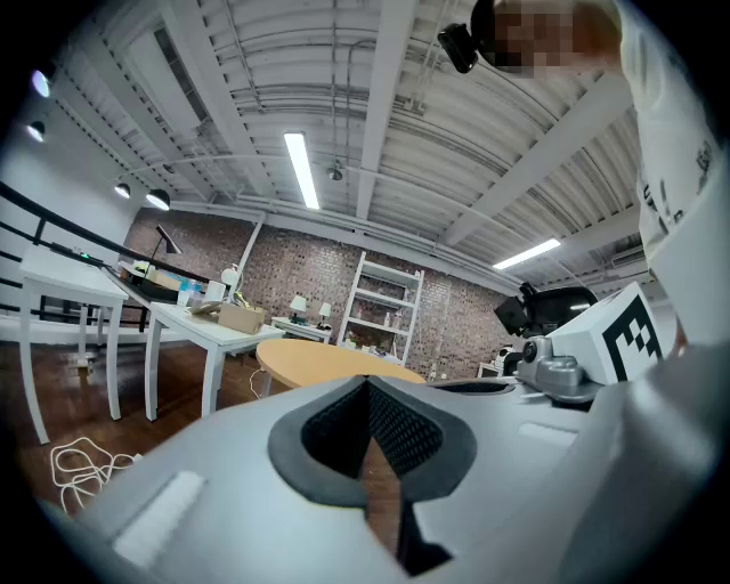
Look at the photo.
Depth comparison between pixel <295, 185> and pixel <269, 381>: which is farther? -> pixel <295, 185>
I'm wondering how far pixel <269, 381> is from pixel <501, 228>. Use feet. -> 11.9 feet
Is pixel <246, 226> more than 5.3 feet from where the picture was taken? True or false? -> true
